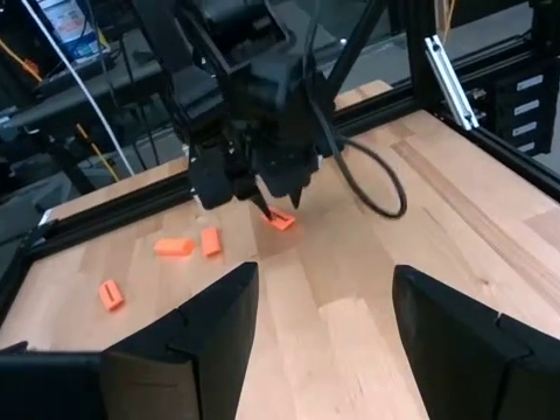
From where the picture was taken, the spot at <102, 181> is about 234 cm away.
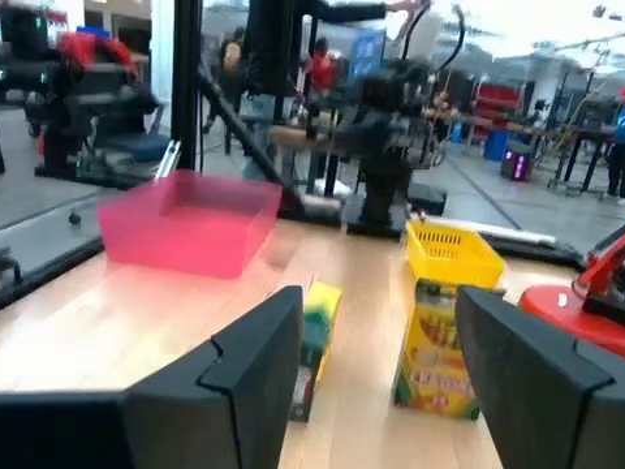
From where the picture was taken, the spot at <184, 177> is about 72 cm away.
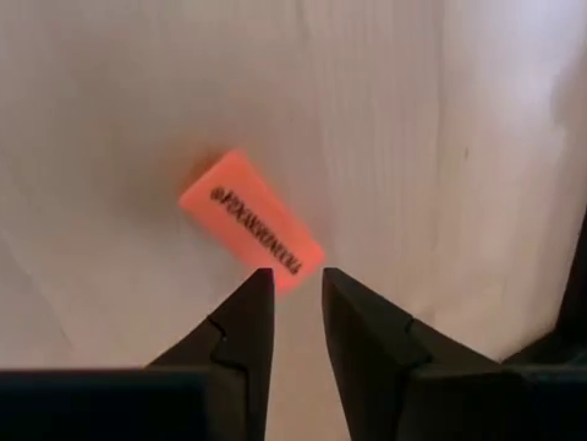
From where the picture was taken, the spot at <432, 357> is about 6 cm away.
